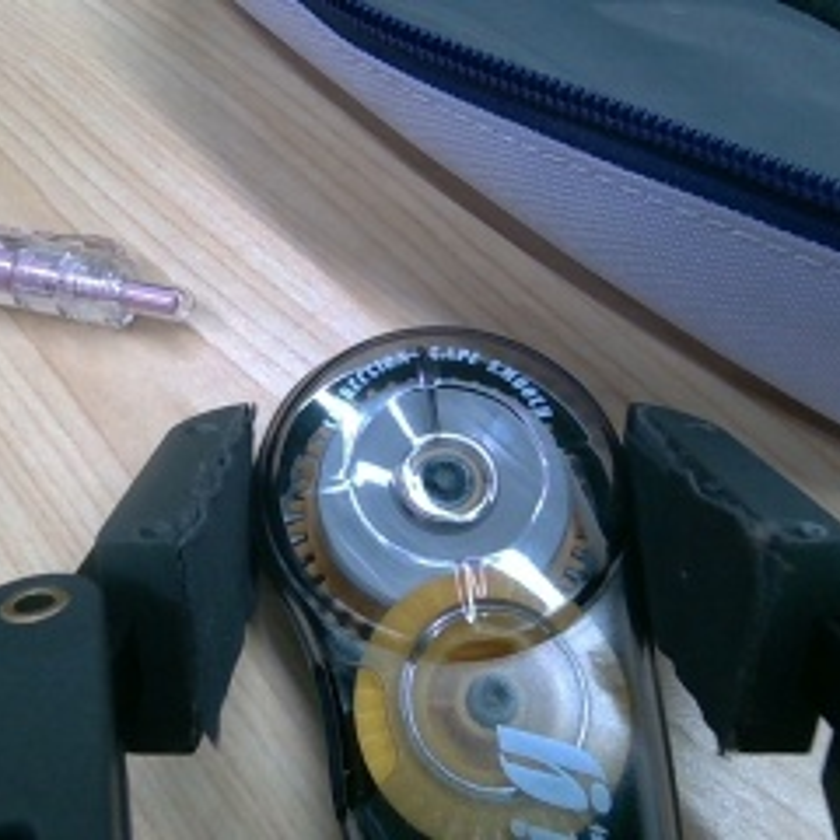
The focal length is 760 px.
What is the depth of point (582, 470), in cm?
8.6
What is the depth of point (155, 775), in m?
0.093
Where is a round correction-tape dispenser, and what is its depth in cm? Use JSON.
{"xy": [435, 453], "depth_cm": 8.7}
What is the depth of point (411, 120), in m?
0.116
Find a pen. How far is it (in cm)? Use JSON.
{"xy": [61, 274], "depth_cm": 12.4}
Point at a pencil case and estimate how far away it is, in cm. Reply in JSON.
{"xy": [663, 159], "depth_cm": 9.1}
